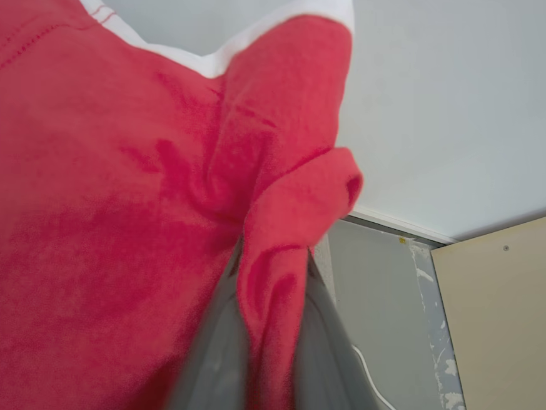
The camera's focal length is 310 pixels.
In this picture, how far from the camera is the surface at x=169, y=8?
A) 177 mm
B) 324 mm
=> B) 324 mm
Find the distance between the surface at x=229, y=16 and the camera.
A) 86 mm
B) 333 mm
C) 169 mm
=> B) 333 mm
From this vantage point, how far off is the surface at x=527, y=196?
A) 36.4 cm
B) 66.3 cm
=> B) 66.3 cm
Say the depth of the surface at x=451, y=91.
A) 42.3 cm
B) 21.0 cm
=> A) 42.3 cm
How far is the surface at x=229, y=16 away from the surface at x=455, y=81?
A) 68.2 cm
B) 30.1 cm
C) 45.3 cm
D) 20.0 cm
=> B) 30.1 cm
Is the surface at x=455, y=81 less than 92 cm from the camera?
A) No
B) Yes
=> B) Yes
